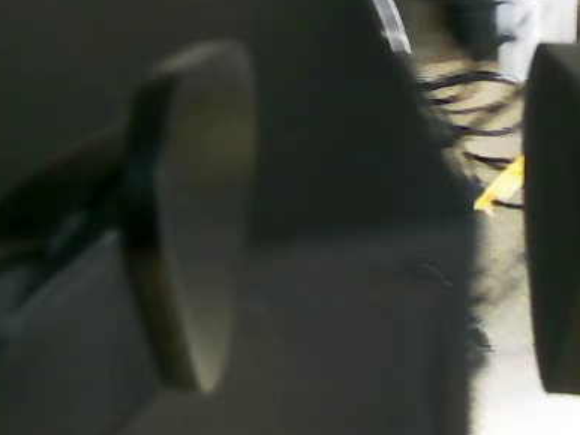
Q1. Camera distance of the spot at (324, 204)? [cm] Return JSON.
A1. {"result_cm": 28.3}

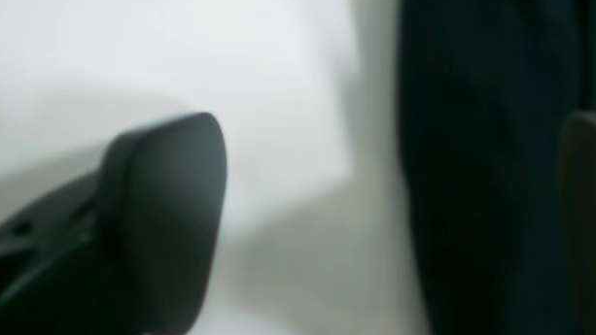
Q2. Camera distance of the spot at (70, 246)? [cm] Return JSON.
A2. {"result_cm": 7.4}

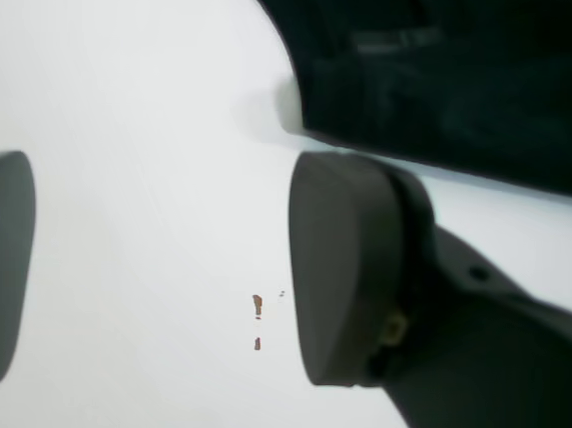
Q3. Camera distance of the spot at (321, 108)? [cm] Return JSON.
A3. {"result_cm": 26.5}

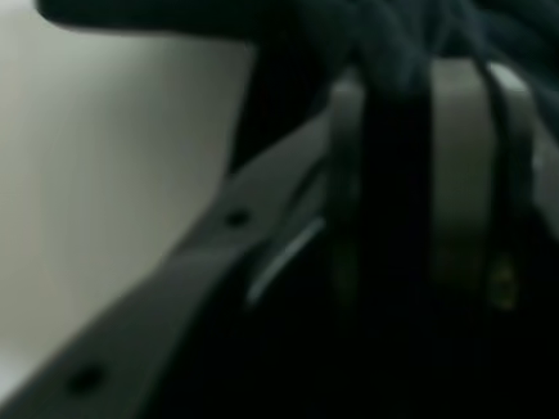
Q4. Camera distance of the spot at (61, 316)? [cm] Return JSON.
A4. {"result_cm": 29.6}

